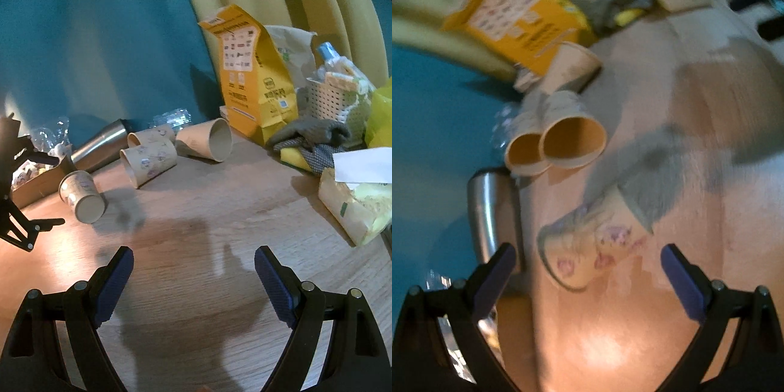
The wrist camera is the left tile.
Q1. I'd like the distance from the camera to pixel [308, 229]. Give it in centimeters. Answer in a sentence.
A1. It's about 17.7 cm away.

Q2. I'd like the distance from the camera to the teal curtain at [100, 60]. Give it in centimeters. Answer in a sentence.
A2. It's about 31.9 cm away.

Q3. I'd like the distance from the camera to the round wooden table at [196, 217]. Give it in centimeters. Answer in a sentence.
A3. It's about 23.2 cm away.

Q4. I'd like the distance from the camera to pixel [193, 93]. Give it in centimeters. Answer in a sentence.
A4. It's about 43.5 cm away.

